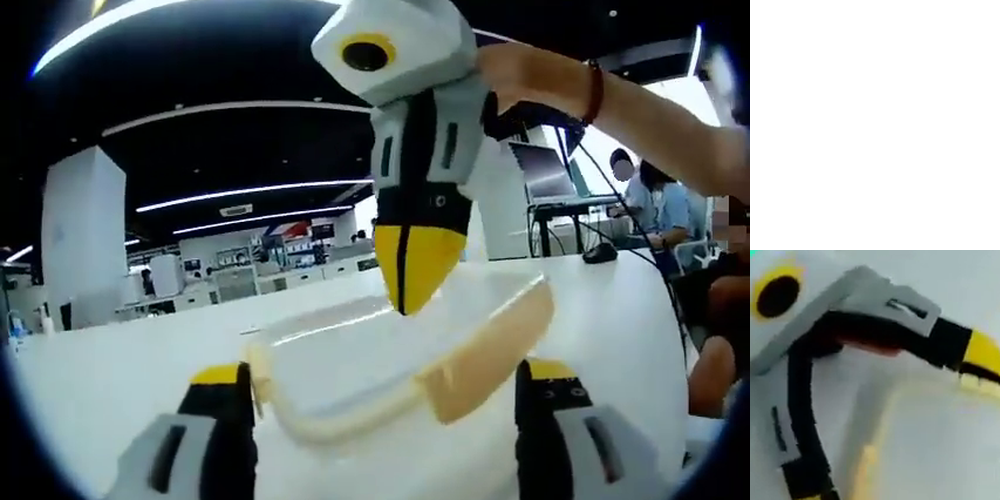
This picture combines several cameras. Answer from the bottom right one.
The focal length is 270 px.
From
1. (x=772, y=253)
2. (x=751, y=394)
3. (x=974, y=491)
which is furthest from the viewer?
(x=751, y=394)

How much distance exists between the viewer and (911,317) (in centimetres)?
14.7

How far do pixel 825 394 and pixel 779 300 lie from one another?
112 millimetres

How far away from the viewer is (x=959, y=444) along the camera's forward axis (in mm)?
192

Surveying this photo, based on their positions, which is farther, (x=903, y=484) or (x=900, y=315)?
(x=903, y=484)

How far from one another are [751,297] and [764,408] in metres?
0.068

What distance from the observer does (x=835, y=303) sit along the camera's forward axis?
15.2cm

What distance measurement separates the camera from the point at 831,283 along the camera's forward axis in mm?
130

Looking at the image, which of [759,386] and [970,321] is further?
[970,321]

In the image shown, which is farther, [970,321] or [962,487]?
[970,321]

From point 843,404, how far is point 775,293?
0.118 meters

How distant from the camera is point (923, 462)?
189mm

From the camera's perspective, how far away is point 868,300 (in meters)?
0.153

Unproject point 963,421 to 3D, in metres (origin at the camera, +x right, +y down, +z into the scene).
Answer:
(0.069, 0.037, 0.198)

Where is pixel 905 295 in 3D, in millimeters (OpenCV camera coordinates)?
(16, -47, 152)

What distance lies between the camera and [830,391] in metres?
0.217

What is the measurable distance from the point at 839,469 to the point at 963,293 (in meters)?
0.196

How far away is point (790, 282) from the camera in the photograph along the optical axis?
113mm

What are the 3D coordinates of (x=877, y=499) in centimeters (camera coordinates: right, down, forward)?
(-0.2, 9.0, 18.2)

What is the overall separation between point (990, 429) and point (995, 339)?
0.278 ft

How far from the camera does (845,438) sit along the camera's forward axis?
20.2 centimetres

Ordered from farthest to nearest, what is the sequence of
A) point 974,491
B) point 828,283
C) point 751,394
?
point 751,394 > point 974,491 > point 828,283

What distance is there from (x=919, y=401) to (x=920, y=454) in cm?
4.2
